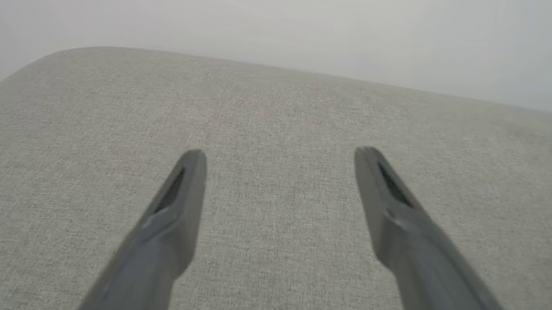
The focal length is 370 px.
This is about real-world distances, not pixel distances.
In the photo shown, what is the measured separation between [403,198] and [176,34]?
0.600m

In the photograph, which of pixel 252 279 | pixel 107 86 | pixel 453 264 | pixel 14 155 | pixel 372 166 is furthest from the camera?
pixel 107 86

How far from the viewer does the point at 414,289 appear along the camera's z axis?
0.073 metres

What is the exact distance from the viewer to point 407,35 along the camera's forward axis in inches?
23.52

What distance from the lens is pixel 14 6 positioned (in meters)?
0.598

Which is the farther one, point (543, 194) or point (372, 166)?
point (543, 194)

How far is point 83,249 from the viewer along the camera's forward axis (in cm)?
23.1

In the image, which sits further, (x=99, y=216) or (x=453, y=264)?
(x=99, y=216)

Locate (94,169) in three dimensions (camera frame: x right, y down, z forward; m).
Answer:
(-0.135, 0.010, 0.285)

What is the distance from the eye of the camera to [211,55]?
63.1 cm

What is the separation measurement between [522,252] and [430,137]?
13.2 cm

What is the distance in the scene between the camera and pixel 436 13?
574mm

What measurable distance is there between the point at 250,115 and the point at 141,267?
0.292m

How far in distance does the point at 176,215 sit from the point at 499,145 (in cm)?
37.2

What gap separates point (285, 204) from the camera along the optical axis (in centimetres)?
27.3

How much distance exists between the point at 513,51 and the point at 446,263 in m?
0.681

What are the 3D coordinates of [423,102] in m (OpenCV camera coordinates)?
(0.172, -0.060, 0.427)

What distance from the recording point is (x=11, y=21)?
615 mm

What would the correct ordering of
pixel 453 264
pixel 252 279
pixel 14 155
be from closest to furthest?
pixel 453 264, pixel 252 279, pixel 14 155

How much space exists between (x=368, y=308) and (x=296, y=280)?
43mm

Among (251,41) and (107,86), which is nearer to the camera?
(107,86)

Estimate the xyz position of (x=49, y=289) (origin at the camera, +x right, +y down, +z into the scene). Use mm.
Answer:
(-121, 72, 212)

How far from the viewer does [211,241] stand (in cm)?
24.4
